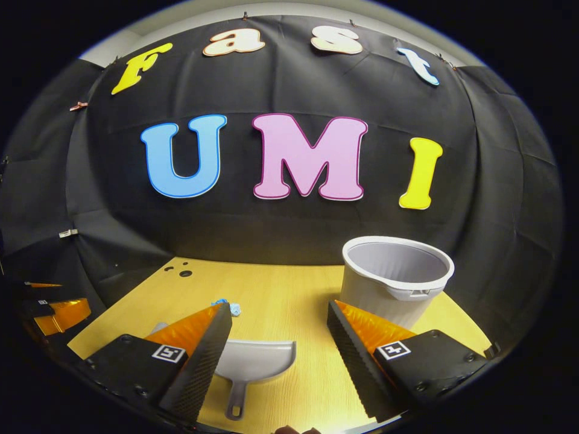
Prompt: How much more remote from the camera is the surface at (214, 190) than the surface at (166, 340)?
(A) 52.1 cm
(B) 26.5 cm
Response: A

Prompt: How much more remote from the camera is the surface at (321, 192) than the surface at (315, 332)?
(A) 19.2 cm
(B) 10.8 cm
Response: A

Prompt: How much more remote from the camera is the surface at (415, 178) than the surface at (351, 332)?
(A) 48.2 cm
(B) 174.7 cm
(C) 91.8 cm
Response: A

Prompt: I want to know how far the surface at (174, 233) is from the camera.
(A) 296.3 cm
(B) 139.2 cm
(C) 65.4 cm
(D) 30.7 cm
Response: C

Prompt: how far is the surface at (351, 332) from the surface at (415, 178) in real life
(A) 35.0 cm
(B) 67.9 cm
(C) 18.0 cm
Response: B

